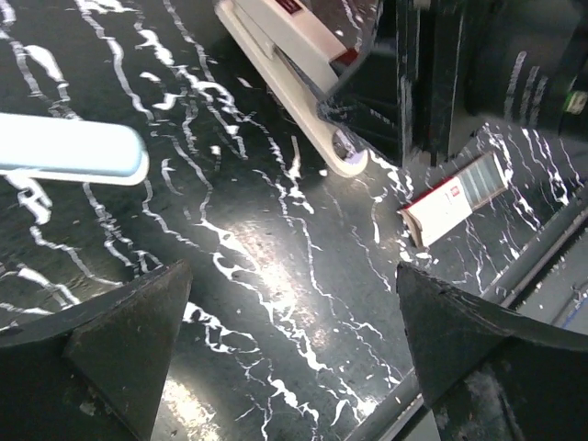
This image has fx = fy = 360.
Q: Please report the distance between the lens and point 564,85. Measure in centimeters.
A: 12.7 cm.
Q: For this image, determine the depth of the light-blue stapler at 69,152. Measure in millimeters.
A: 194 mm.
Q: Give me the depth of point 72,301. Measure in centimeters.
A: 23.3 cm.
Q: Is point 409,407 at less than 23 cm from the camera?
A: No.
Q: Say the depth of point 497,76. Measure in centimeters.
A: 14.1 cm.
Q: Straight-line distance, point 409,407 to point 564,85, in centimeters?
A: 29.6 cm.
